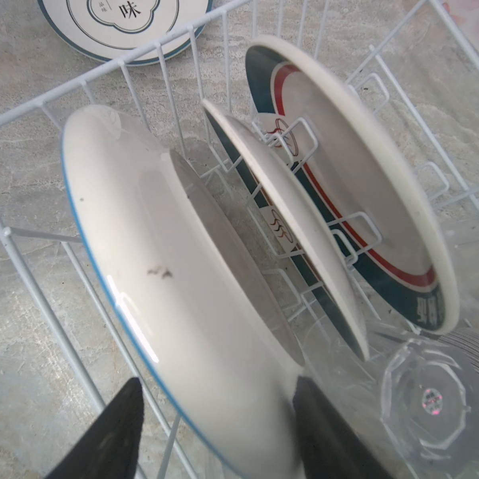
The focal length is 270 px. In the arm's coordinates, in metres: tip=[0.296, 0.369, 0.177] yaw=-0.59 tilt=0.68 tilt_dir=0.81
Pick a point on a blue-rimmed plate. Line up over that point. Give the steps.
Blue-rimmed plate: pixel (154, 270)
Spot straight below the gripper: (214, 393)
Error right in the image ≈ -0.020 m
Error up in the image ≈ 0.037 m
Image right, in the arm's axes = (cos(yaw), sin(yaw)) = (cos(-0.59), sin(-0.59)) = (0.831, -0.556)
Image up, in the arm's axes = (-sin(yaw), cos(yaw)) = (0.556, 0.831)
Move = error right * image right + error up * image up = -0.020 * (0.831, -0.556) + 0.037 * (0.556, 0.831) = (0.004, 0.042) m
New position = tip + move = (0.296, 0.369) + (0.004, 0.042) = (0.300, 0.411) m
Distance to move = sqrt(0.004^2 + 0.042^2) = 0.042 m
Lined up before moving (within 0.02 m)? 0.042 >= 0.02, so no
